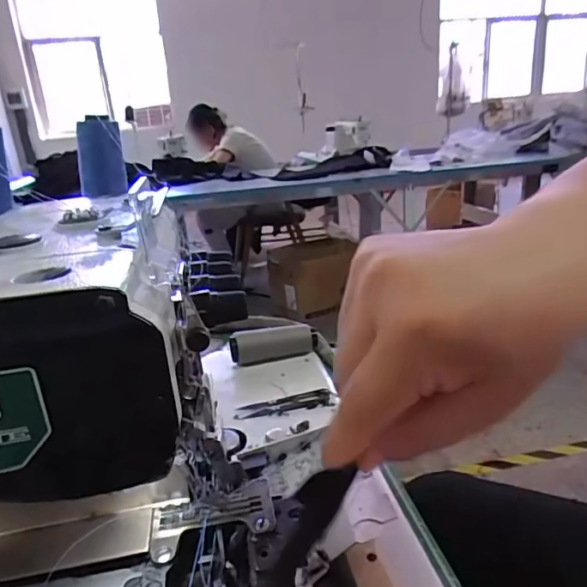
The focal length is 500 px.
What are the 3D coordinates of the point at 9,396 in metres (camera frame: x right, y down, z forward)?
(-0.109, 0.039, 0.192)

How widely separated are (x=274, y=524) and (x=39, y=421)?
124 millimetres

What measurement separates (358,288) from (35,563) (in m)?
0.22

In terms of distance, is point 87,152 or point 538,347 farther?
point 87,152

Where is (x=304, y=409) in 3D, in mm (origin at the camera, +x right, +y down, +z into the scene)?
(11, 124, 534)

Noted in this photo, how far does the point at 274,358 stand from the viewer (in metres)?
0.64

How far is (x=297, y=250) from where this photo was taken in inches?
117.08

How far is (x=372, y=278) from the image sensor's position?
0.18 m

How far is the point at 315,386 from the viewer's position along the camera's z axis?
571mm

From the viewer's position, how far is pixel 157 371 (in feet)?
0.67

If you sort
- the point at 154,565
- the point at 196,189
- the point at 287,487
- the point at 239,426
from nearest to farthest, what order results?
the point at 154,565
the point at 287,487
the point at 239,426
the point at 196,189

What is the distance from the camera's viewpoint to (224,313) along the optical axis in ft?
0.96

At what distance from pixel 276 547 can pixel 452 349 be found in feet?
0.47

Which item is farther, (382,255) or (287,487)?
(287,487)

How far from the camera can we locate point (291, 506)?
0.875ft

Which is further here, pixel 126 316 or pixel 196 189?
pixel 196 189

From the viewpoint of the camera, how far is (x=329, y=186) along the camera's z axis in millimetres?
2534

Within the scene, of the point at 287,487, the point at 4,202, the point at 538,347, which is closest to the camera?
the point at 538,347

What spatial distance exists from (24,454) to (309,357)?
467 millimetres

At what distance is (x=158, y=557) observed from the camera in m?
0.24

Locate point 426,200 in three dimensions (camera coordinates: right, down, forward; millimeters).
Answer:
(750, -524, 2823)

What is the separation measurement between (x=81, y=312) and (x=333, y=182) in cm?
239.3

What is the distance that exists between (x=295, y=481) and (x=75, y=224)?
0.818 feet
